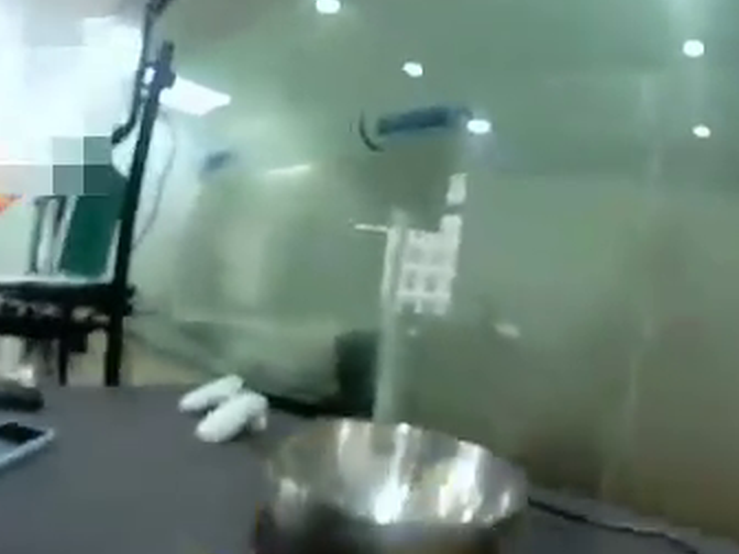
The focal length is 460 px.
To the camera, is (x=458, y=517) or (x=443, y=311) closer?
(x=458, y=517)

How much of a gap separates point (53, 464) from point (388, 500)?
0.327 metres

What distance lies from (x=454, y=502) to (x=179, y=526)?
228 mm

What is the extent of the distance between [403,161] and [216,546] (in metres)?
0.663

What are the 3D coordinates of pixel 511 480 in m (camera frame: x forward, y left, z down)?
(0.326, -0.116, 0.153)

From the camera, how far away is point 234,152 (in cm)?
115.1

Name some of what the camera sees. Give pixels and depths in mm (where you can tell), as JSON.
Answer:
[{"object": "bowl", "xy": [392, 484], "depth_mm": 363}, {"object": "controllers", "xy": [223, 407]}]

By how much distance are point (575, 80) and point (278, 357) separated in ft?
2.535

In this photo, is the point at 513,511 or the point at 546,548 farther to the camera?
the point at 546,548

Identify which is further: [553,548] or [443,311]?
[443,311]

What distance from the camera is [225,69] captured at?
1.254 m

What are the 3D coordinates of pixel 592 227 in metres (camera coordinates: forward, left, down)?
(0.561, -0.296, -0.075)

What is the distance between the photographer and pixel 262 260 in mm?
1019

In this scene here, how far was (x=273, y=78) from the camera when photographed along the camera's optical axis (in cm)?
108.0

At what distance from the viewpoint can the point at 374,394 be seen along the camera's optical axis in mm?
778

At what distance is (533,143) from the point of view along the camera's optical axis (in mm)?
632

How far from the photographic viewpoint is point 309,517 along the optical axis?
0.779ft

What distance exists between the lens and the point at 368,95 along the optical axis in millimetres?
856
